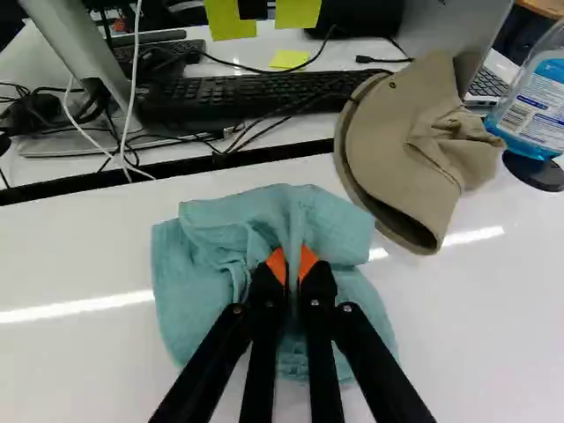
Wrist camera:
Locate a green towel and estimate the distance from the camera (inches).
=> column 190, row 264, 7.2 in
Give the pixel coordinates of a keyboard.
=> column 251, row 93
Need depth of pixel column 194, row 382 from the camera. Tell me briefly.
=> The camera is separated from pixel column 194, row 382 by 3.4 in.
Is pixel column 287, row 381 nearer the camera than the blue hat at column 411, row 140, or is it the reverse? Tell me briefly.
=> I can't see the blue hat here.
